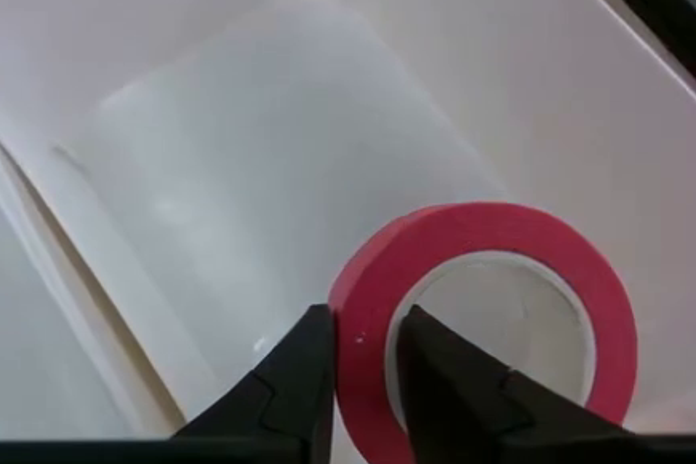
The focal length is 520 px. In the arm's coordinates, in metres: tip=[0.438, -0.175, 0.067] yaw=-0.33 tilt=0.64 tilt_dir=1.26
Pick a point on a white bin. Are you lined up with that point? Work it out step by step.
White bin: pixel (295, 104)
Spot straight below the gripper: (375, 338)
Gap right in the image ≈ -0.023 m
Gap up in the image ≈ 0.096 m
Image right, in the arm's axes = (cos(yaw), sin(yaw)) = (cos(-0.33), sin(-0.33)) = (0.946, -0.324)
Image up, in the arm's axes = (-sin(yaw), cos(yaw)) = (0.324, 0.946)
Move = gap right × image right + gap up × image up = -0.023 × (0.946, -0.324) + 0.096 × (0.324, 0.946) = (0.009, 0.098) m
Target = tip + move = (0.438, -0.175) + (0.009, 0.098) = (0.447, -0.077) m
Distance to move = √(0.009² + 0.098²) = 0.098 m
Lined up (within 0.02 m)? 0.098 ≥ 0.02, so no
